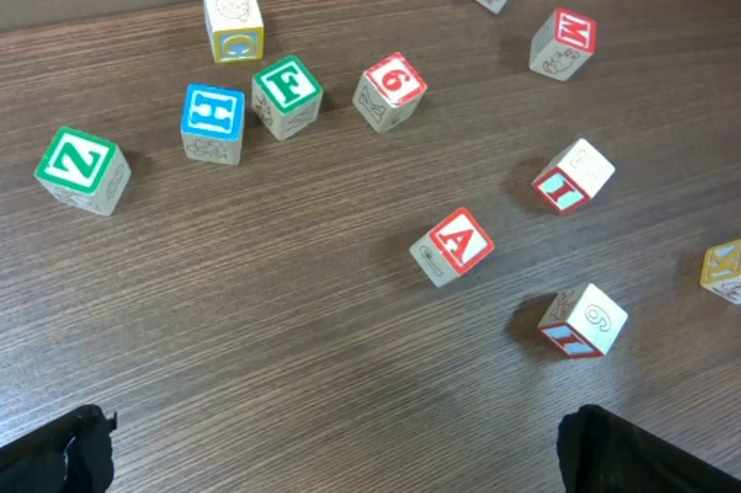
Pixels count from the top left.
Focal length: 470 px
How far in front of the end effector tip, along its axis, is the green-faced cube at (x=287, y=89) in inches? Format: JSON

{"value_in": 8.0}

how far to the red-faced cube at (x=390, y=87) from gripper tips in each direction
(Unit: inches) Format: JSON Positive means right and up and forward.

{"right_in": 1.0, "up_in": 1.7, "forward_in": 8.6}

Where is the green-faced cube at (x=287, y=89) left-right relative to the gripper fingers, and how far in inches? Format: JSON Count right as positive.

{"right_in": -1.2}

